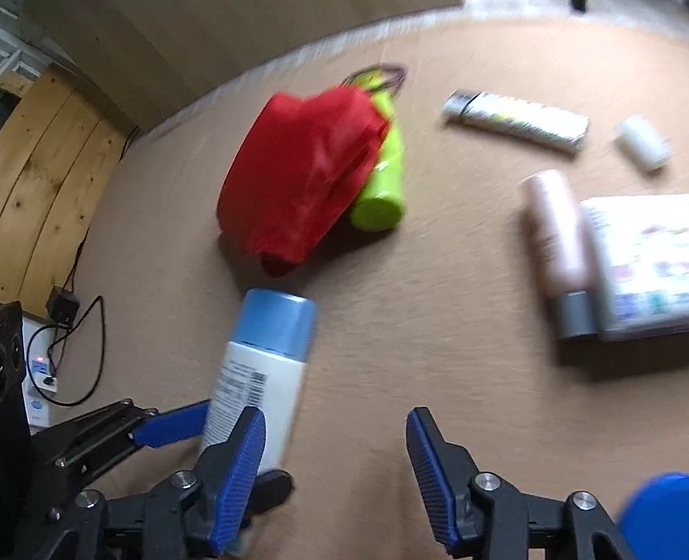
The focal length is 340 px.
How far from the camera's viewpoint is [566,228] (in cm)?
11.3

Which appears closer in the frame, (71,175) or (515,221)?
(515,221)

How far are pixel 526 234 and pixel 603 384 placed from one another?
0.073 metres

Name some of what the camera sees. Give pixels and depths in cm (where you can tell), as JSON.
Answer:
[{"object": "patterned pack", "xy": [664, 264]}, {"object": "small white cylinder", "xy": [644, 143]}, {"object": "long silver tube", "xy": [514, 120], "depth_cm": 15.3}, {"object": "lime-green tube", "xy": [381, 164], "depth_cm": 16.4}, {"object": "pink tube", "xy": [556, 242], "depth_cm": 11.4}, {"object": "pale wood panel", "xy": [244, 10]}]

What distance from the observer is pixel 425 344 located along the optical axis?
14.4 centimetres

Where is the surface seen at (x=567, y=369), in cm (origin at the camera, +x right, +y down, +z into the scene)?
(8.8, 3.2, 11.0)

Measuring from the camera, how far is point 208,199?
27.7 cm

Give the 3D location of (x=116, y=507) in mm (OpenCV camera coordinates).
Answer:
(-59, 55, 58)

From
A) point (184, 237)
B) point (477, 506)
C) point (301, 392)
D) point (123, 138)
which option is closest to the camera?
point (477, 506)

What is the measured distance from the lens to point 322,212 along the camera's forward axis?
5.77 inches

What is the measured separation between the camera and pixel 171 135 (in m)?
0.413

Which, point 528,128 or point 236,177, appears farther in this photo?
point 236,177

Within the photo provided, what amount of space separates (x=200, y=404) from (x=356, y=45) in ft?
1.083

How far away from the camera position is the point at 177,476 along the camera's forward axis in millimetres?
68

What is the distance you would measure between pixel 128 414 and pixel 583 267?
0.232m

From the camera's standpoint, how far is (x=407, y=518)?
0.115 m

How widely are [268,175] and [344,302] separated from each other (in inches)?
2.87

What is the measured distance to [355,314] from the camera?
6.52 inches
